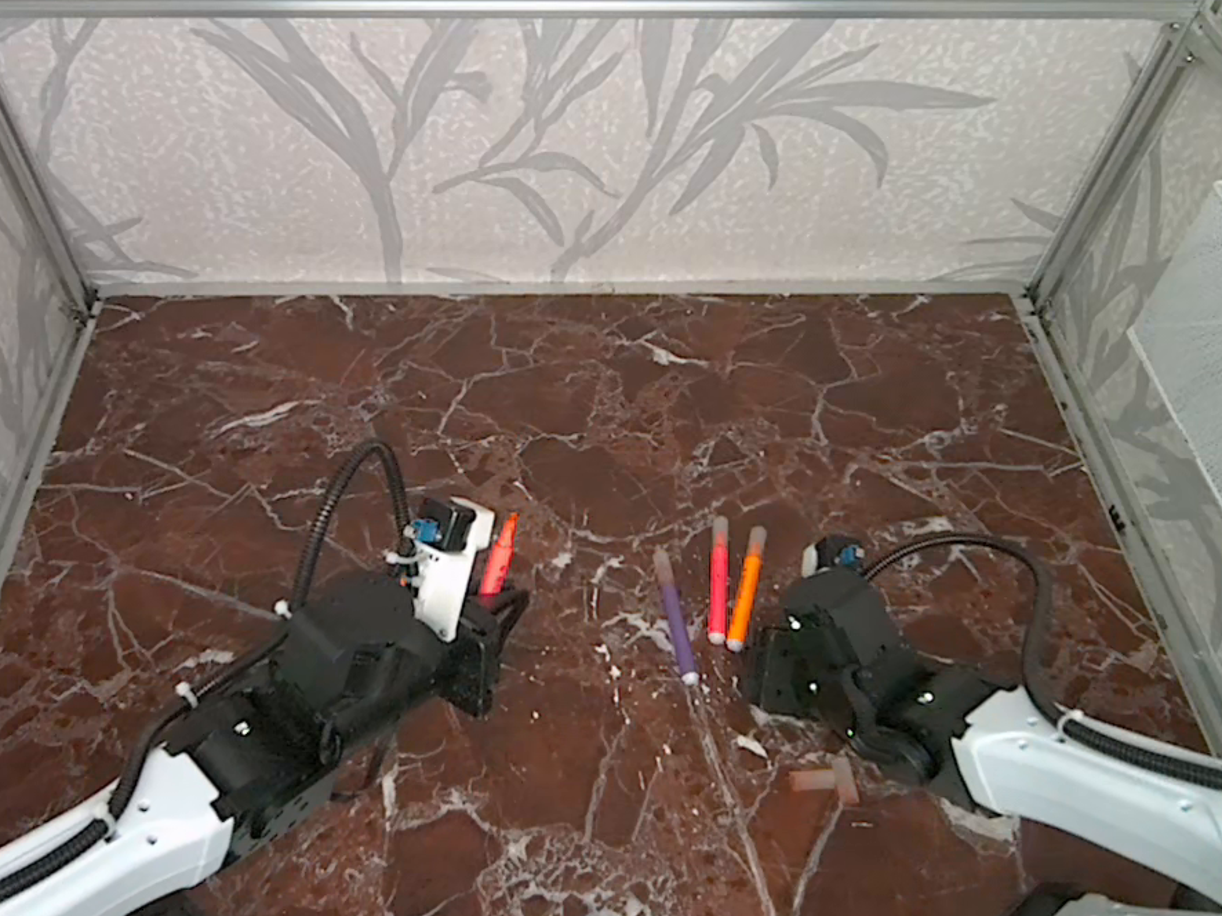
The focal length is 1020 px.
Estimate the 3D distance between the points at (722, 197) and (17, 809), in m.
0.938
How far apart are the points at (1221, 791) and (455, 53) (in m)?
0.866
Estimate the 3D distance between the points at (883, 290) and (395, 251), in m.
0.601
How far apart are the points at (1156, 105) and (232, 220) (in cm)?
101.1
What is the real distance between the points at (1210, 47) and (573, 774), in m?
0.906
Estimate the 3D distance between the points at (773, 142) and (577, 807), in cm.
72.0
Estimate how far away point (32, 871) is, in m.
0.484
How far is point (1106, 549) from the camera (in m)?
1.021
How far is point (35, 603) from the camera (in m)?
0.974
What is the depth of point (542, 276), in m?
1.281
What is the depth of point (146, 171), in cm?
114.6
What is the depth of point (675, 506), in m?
1.044
